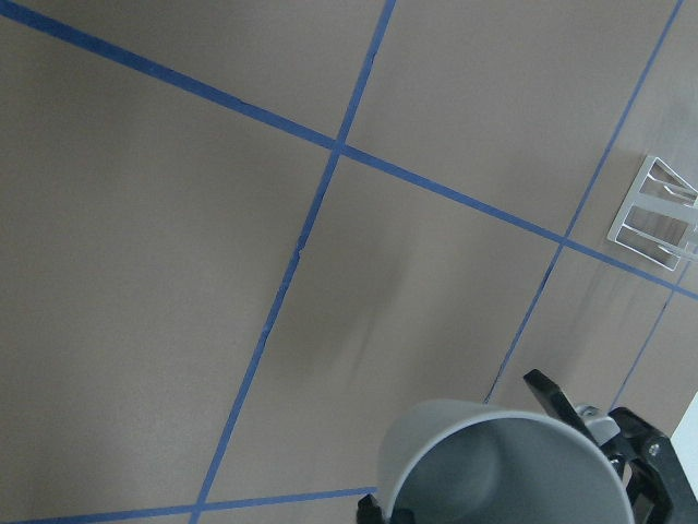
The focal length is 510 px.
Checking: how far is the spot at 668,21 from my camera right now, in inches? about 25.2 inches
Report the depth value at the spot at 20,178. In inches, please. about 13.4 inches
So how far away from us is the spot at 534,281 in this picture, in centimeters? about 69.4 centimeters
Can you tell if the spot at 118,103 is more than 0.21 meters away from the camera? yes
